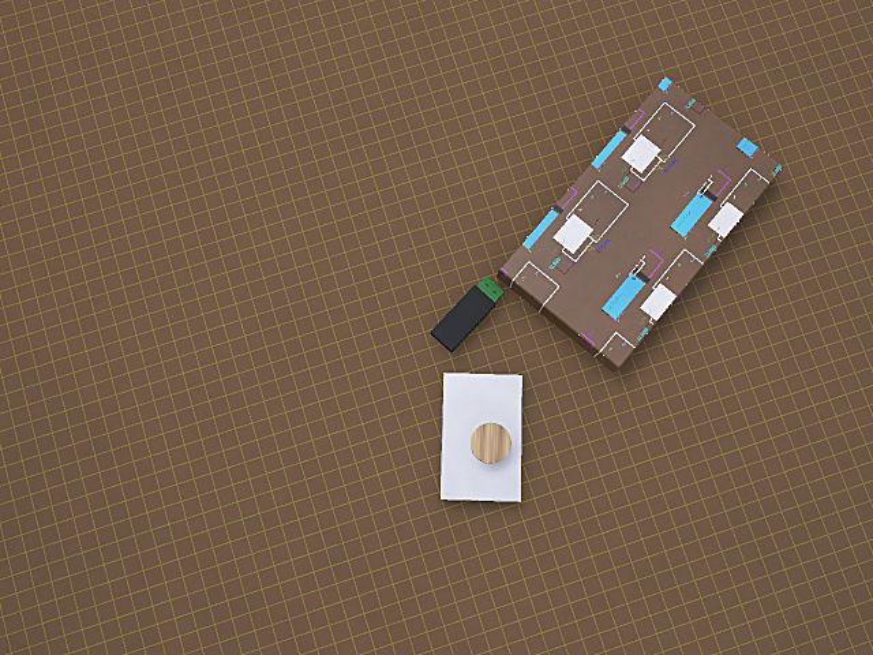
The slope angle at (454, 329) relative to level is 0 deg.
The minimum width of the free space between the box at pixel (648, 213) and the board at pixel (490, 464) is 4 centimetres.
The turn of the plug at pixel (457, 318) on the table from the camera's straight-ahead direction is 42 deg.
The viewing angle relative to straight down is 10 deg.
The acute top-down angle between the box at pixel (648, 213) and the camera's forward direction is 40 deg.
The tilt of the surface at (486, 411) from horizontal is 0 deg.
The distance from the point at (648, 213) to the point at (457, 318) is 13 centimetres.
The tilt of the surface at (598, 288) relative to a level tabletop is 0 deg.
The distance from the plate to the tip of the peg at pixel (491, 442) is 1 centimetre.
